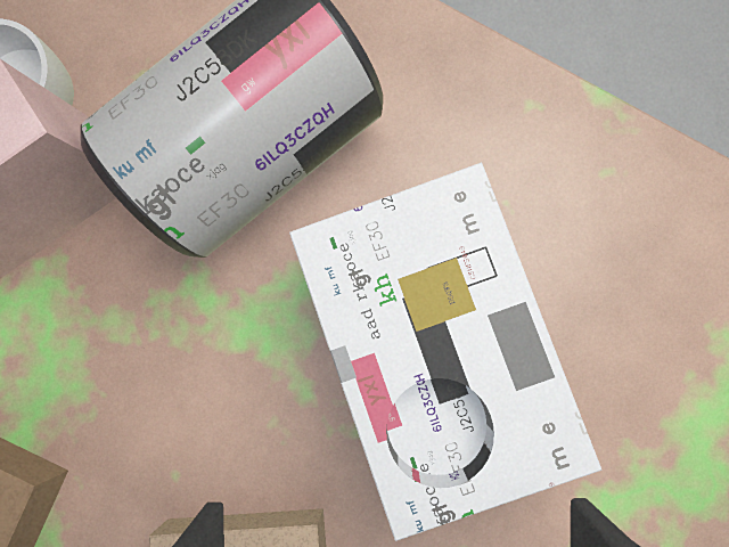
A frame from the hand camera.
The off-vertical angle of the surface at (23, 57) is 90°.
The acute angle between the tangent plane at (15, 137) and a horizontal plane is 0°.
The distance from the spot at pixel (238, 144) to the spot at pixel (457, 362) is 11.5cm.
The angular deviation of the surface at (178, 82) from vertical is 77°.
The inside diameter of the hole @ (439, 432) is 3.8cm.
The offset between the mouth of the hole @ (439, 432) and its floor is 1.5cm.
